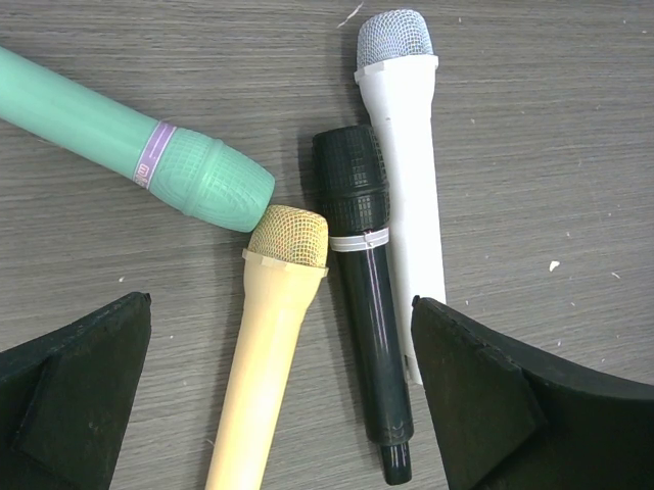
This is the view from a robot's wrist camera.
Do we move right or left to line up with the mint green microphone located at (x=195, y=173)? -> Relative to the gripper, the mint green microphone located at (x=195, y=173) is on the left.
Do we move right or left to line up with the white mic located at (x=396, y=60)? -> Relative to the gripper, the white mic located at (x=396, y=60) is on the right.
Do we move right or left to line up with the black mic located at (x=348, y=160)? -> Relative to the gripper, the black mic located at (x=348, y=160) is on the right.
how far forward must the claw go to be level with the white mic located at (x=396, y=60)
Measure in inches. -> The fingertips would draw even with the white mic located at (x=396, y=60) after a forward move of 6.2in.
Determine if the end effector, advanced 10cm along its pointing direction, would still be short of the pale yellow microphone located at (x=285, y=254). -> No
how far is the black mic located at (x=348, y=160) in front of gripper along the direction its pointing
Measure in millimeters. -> Measured along the approach axis, the fingertips are short of the black mic located at (x=348, y=160) by 115mm.
